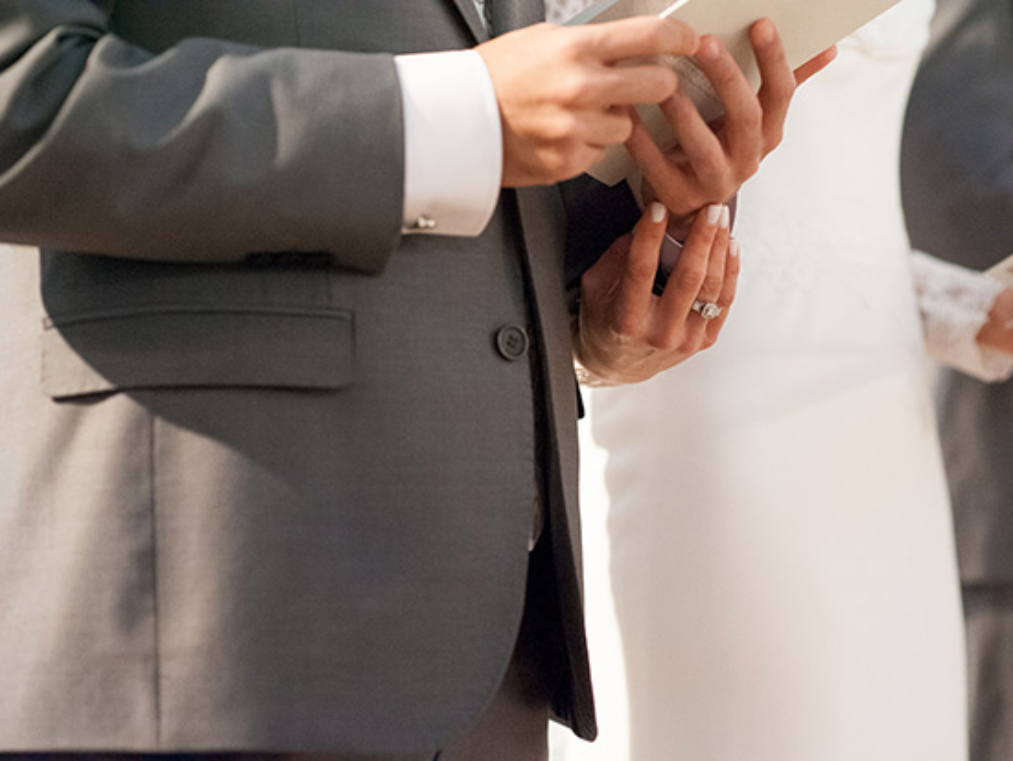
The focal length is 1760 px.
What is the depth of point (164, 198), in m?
0.828
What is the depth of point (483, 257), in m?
0.935
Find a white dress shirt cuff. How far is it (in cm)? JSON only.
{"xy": [450, 142], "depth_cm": 86.5}
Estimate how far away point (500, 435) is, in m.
0.913
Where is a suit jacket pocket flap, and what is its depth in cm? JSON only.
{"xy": [196, 351], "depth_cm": 85.3}
